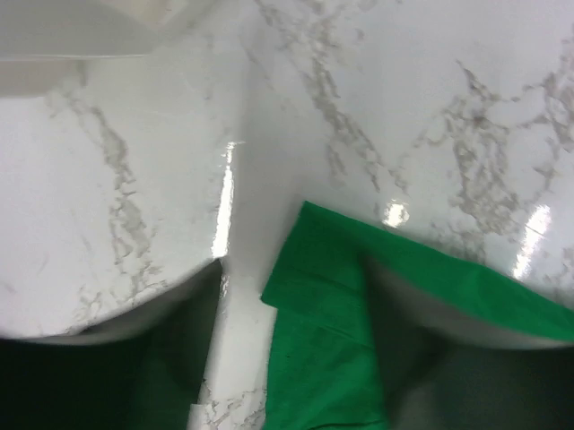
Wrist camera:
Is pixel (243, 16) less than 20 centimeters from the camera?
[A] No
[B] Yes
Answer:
B
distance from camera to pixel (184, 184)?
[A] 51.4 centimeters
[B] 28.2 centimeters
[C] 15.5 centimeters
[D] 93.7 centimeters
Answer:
C
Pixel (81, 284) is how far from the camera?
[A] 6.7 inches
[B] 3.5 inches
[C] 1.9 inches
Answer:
A
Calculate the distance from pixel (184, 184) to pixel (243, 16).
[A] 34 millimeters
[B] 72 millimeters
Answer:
B
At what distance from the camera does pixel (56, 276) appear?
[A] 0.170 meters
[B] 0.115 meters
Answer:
A
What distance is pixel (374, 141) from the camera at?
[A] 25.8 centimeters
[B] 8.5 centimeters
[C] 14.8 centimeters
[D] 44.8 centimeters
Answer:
C
